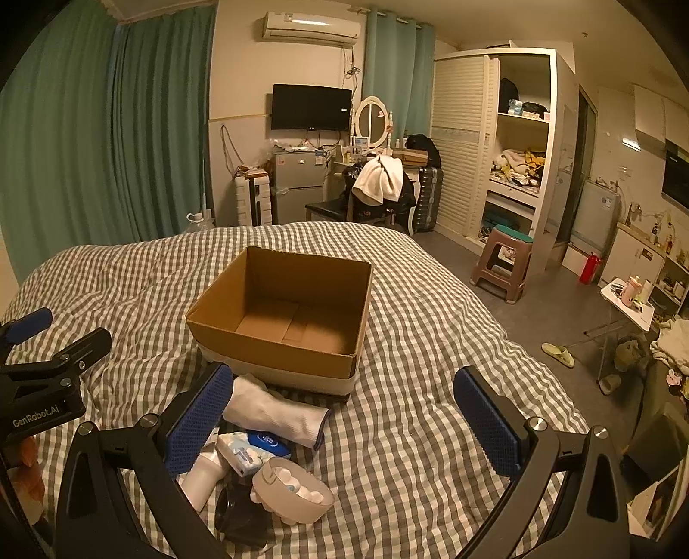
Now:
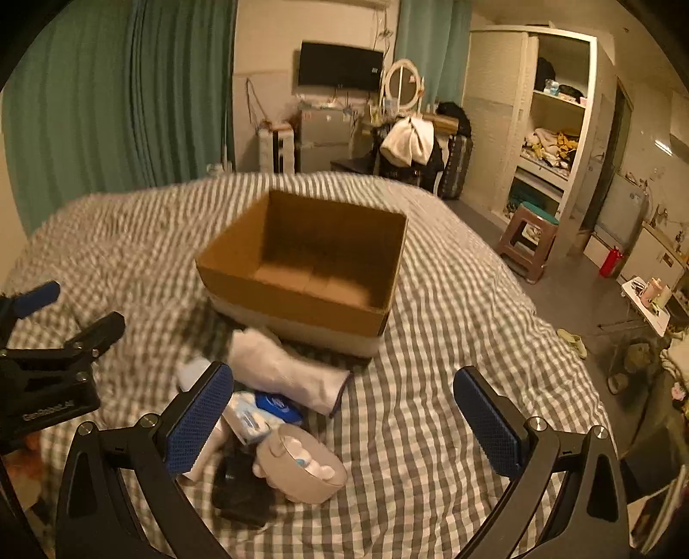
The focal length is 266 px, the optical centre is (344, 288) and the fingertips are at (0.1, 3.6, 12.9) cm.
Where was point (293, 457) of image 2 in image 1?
[284, 484]
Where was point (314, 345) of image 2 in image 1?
[296, 388]
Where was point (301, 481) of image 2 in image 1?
[293, 504]
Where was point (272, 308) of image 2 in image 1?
[256, 357]
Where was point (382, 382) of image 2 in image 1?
[360, 416]
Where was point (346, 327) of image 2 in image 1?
[322, 371]
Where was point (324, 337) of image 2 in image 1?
[304, 381]
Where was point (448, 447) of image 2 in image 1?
[426, 468]
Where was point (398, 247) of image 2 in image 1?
[364, 294]
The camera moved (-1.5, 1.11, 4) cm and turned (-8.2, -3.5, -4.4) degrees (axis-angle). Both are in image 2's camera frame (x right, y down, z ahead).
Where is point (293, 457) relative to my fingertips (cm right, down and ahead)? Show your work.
Same point in image 1: (284, 484)
Lens distortion: too large to triangulate
Estimated depth ≈ 17.4 cm
Right of the camera ≈ -4.0 cm
Down from the camera ≈ 13.2 cm
Offset = (right, down, depth) − fingertips = (-4.0, 13.2, 17.4) − (0.1, 3.6, 12.9) = (-4.1, 9.6, 4.5) cm
Is that point where the fingertips would close? no
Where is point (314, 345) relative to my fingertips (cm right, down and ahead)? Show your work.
Same point in image 1: (296, 388)
Lens distortion: small
With the camera's turn undone = (296, 388) rotated by (8.2, 3.5, 4.4) degrees = (309, 343)
Shift in x = 309 − 314 = -5 px, too small to triangulate
Estimated depth ≈ 30.1 cm
Right of the camera ≈ -3.5 cm
Down from the camera ≈ 6.6 cm
Offset = (right, down, depth) − fingertips = (-3.5, 6.6, 30.1) − (0.1, 3.6, 12.9) = (-3.6, 3.0, 17.2) cm
Is that point where the fingertips would close? no
